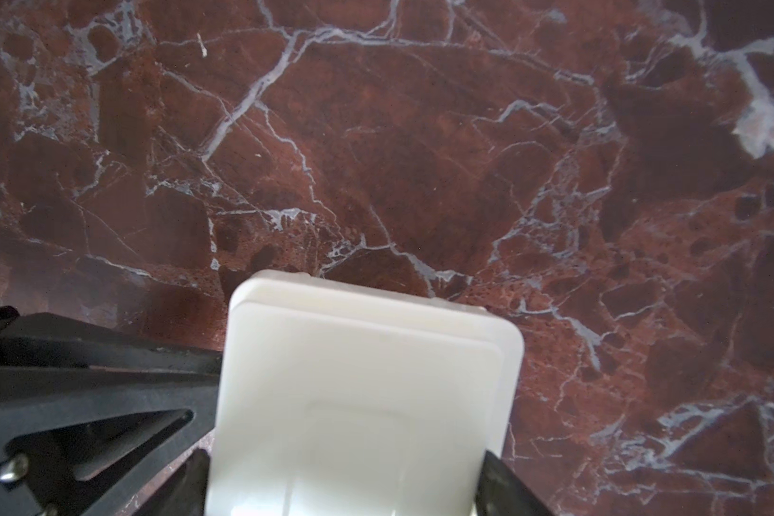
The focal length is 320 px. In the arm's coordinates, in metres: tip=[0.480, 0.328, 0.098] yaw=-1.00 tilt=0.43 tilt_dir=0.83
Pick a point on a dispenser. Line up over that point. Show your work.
Dispenser: at (362, 388)
Going straight down, the gripper lands at: (342, 461)
Offset right in the picture ≈ 0.007 m
Offset up in the picture ≈ 0.023 m
Picture right, in the arm's axes = (cos(yaw), sin(yaw)) = (cos(-1.00), sin(-1.00)) = (0.540, -0.841)
Picture up, in the arm's axes = (-sin(yaw), cos(yaw)) = (0.841, 0.540)
Move = offset right * picture right + offset up * picture up = 0.007 * (0.540, -0.841) + 0.023 * (0.841, 0.540) = (0.023, 0.007) m
Target = tip + move = (0.480, 0.328) + (0.023, 0.007) = (0.503, 0.335) m
Length of the move = sqrt(0.023^2 + 0.007^2) = 0.024 m
Lined up before the move (within 0.02 m)? 0.024 >= 0.02, so no
